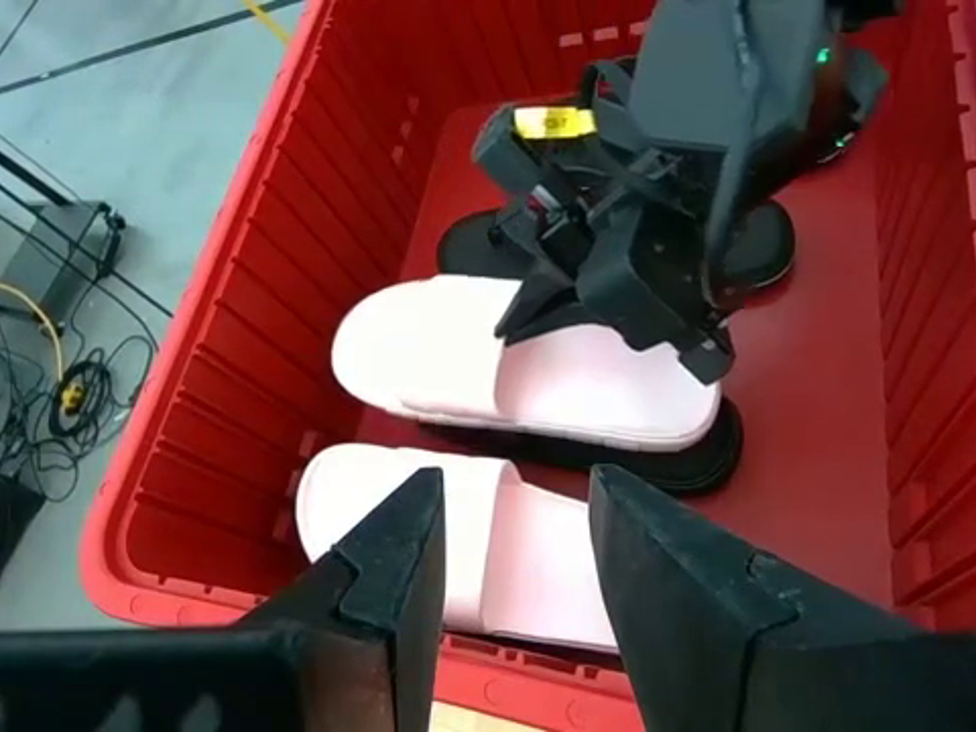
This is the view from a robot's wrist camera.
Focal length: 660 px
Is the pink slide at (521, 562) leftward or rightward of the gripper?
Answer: In the photo, the pink slide at (521, 562) is found to the right of the gripper.
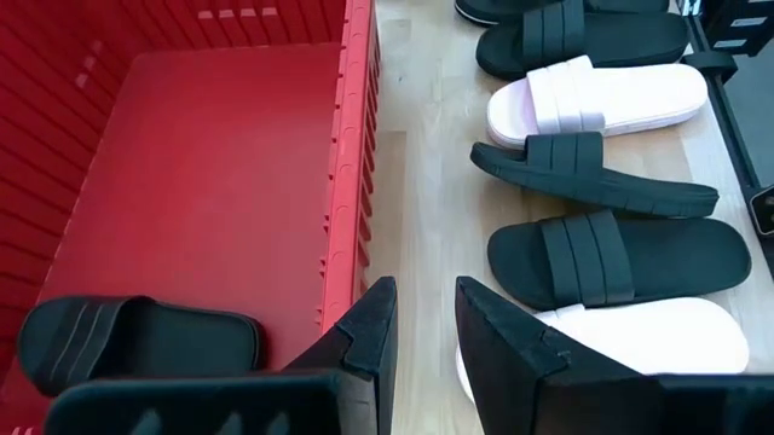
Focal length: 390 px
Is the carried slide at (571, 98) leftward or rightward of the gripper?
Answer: In the photo, the carried slide at (571, 98) is found to the right of the gripper.
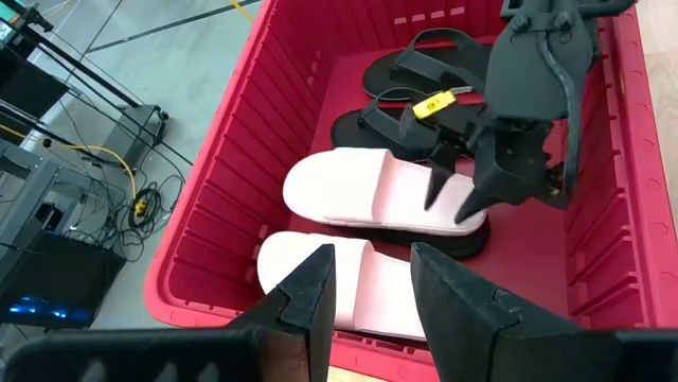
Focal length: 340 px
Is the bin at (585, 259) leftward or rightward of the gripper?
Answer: In the photo, the bin at (585, 259) is found to the right of the gripper.
